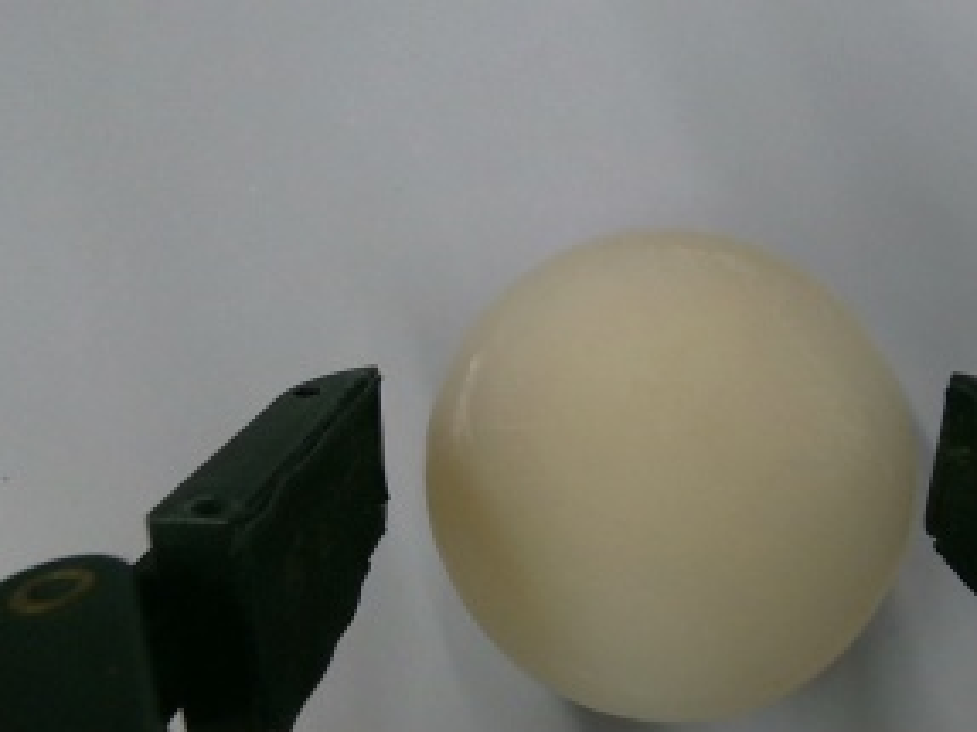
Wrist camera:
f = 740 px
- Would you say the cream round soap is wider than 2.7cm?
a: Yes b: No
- a: Yes
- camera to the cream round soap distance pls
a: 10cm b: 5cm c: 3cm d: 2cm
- a: 10cm
